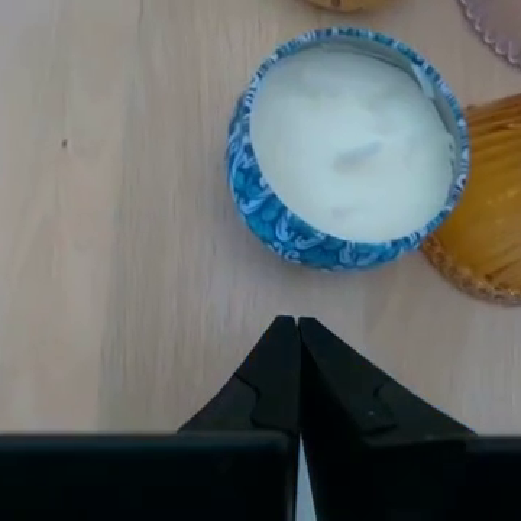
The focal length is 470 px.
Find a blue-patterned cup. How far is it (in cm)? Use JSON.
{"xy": [307, 246], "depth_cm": 11.3}
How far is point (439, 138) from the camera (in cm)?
12.2
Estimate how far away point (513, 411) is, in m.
0.144
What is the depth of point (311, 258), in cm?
11.8
